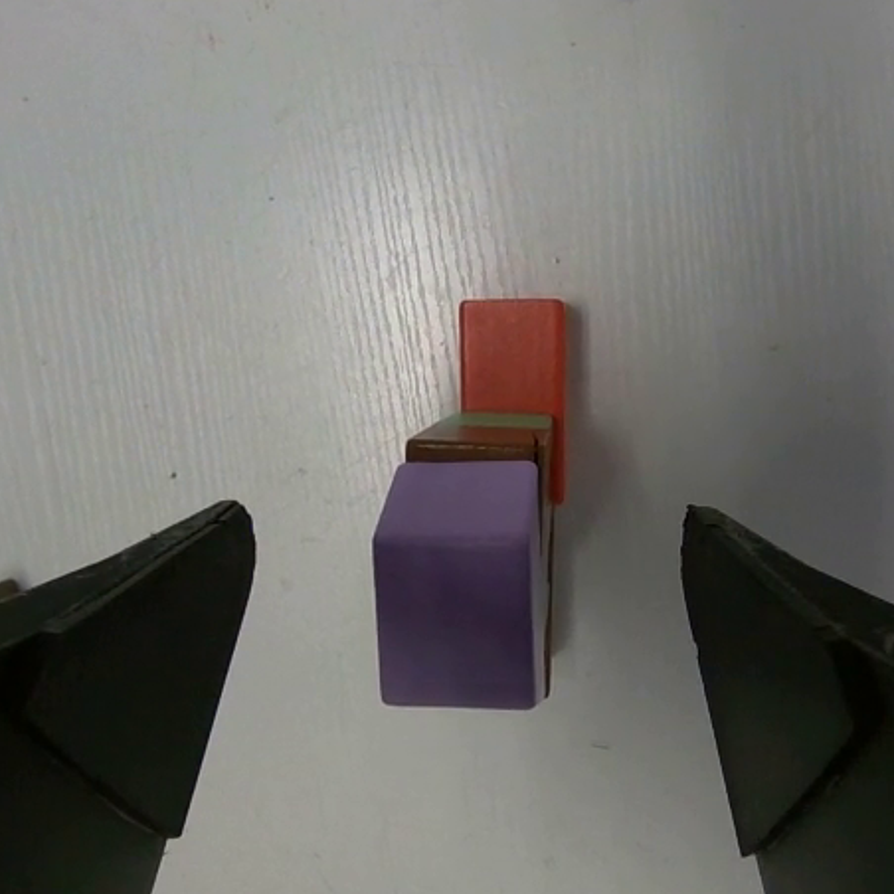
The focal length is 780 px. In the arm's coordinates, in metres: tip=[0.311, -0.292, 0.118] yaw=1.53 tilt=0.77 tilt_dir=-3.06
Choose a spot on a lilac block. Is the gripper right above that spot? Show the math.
Lilac block: pixel (459, 578)
Spot straight below the gripper: (463, 524)
Error right in the picture ≈ 0.000 m
Error up in the picture ≈ -0.009 m
Picture right, in the arm's axes = (cos(yaw), sin(yaw)) = (cos(1.53), sin(1.53)) = (0.041, 0.999)
Picture up, in the arm's axes = (-sin(yaw), cos(yaw)) = (-0.999, 0.041)
Move = error right × picture right + error up × picture up = 0.000 × (0.041, 0.999) + (-0.009) × (-0.999, 0.041) = (0.009, 0.000) m
Target = tip + move = (0.311, -0.292) + (0.009, 0.000) = (0.320, -0.292) m
Distance to move = √(0.009² + 0.000²) = 0.009 m
Lined up (within 0.02 m)? 0.009 < 0.02, so yes
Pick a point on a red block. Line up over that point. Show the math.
Red block: pixel (513, 339)
Spot straight below the gripper: (463, 524)
Error right in the picture ≈ 0.002 m
Error up in the picture ≈ 0.036 m
Picture right, in the arm's axes = (cos(yaw), sin(yaw)) = (cos(1.53), sin(1.53)) = (0.041, 0.999)
Picture up, in the arm's axes = (-sin(yaw), cos(yaw)) = (-0.999, 0.041)
Move = error right × picture right + error up × picture up = 0.002 × (0.041, 0.999) + 0.036 × (-0.999, 0.041) = (-0.036, 0.003) m
Target = tip + move = (0.311, -0.292) + (-0.036, 0.003) = (0.275, -0.289) m
Distance to move = √((-0.036)² + 0.003²) = 0.036 m
Lined up already (within 0.02 m)? 0.036 ≥ 0.02, so no
